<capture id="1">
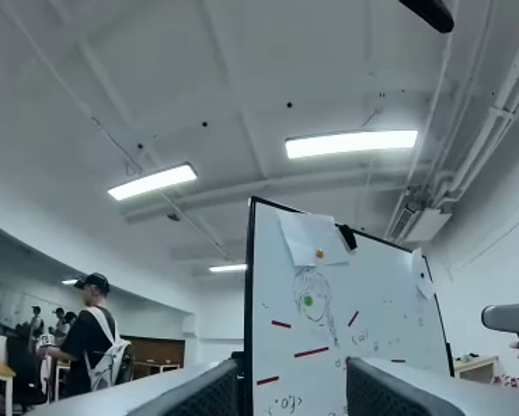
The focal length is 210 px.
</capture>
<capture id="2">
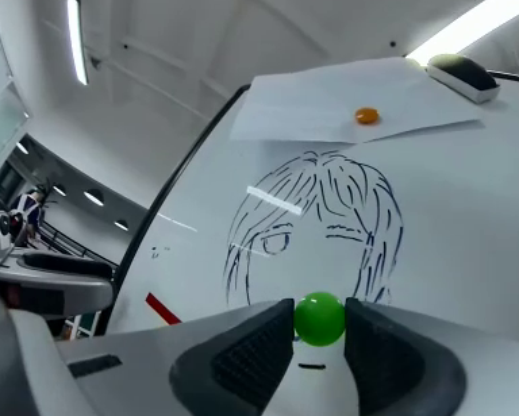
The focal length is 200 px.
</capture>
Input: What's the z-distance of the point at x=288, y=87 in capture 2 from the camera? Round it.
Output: 1 foot.
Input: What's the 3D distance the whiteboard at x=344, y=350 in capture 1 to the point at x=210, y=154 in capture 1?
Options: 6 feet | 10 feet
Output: 10 feet
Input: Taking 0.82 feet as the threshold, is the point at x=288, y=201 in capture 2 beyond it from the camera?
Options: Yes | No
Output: No
